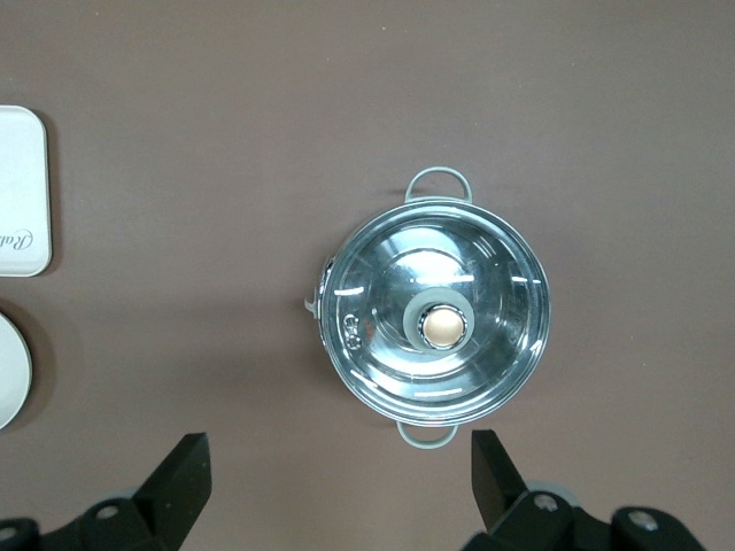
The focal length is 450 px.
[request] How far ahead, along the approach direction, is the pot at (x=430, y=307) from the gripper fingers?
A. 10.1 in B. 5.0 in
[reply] A. 10.1 in
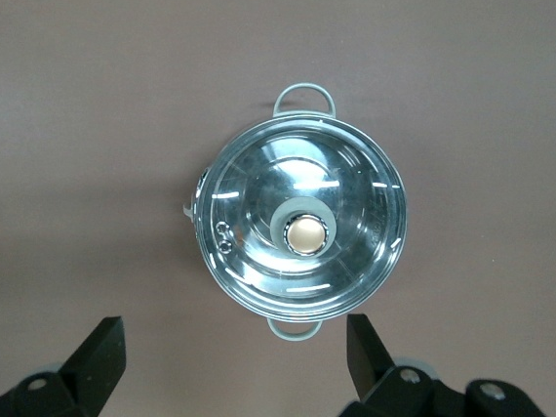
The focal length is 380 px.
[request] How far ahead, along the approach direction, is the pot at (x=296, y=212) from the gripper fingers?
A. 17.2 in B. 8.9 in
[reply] B. 8.9 in
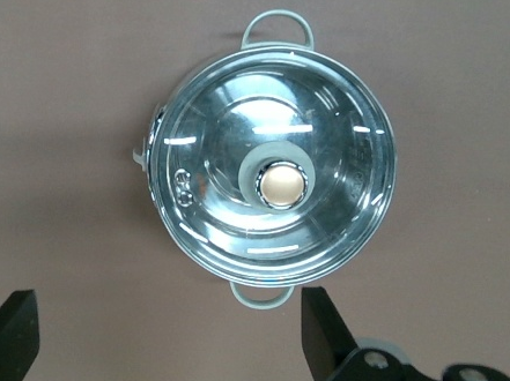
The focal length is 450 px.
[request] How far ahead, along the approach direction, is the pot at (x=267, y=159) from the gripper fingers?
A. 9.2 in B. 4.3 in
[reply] A. 9.2 in
